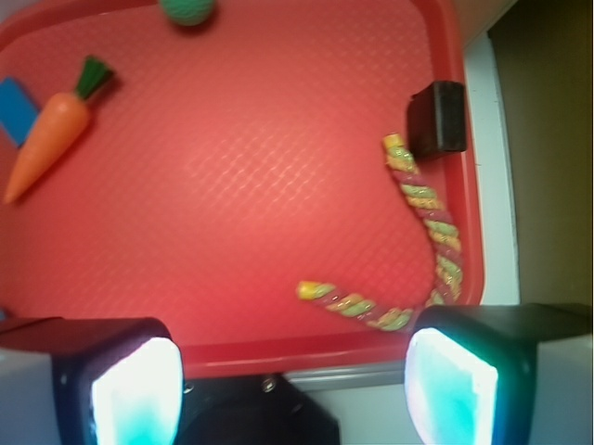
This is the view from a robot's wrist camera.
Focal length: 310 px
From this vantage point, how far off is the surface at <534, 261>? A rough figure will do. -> 9 inches
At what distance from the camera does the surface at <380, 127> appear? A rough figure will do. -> 9 inches
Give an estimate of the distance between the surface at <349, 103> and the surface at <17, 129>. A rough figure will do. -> 10 inches
